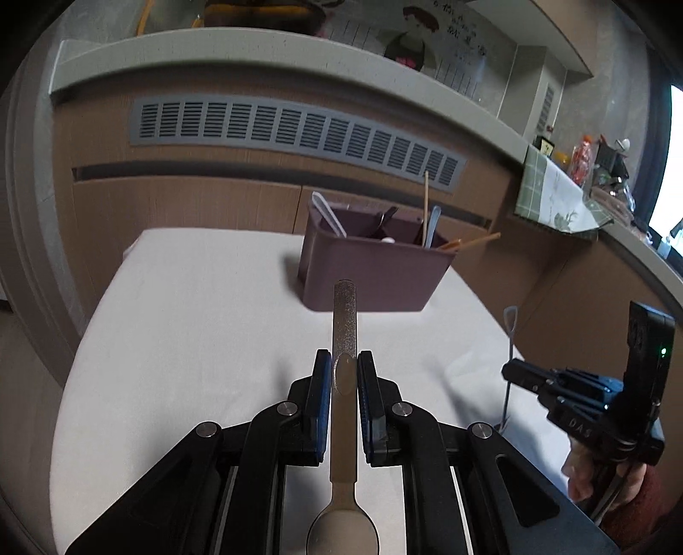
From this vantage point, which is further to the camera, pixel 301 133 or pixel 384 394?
pixel 301 133

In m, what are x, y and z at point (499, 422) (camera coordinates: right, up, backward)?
(0.185, -0.158, -0.238)

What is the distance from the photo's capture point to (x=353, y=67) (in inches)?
10.76

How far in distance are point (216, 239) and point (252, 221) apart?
6.9 cm

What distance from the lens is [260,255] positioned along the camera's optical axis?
375 millimetres

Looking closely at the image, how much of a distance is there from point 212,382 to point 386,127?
0.426m

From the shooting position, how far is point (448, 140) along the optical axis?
0.399 metres

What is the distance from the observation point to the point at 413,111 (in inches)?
13.99

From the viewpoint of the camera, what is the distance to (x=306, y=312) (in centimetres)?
30.9

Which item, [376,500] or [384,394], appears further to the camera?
[376,500]

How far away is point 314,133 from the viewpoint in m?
0.349

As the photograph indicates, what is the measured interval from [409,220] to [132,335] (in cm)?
37.4

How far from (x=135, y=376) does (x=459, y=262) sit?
0.651 m

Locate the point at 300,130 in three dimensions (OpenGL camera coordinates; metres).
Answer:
(-0.062, 0.238, -0.341)

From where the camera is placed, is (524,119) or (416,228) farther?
(524,119)

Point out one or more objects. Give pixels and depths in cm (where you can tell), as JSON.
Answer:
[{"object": "grey vent", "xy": [299, 132], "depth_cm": 34.2}, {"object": "maroon utensil holder", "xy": [376, 277], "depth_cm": 30.2}, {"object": "brown spoon", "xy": [344, 325]}]

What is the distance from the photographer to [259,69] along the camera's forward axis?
263 mm

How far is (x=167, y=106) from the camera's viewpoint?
25.1 centimetres
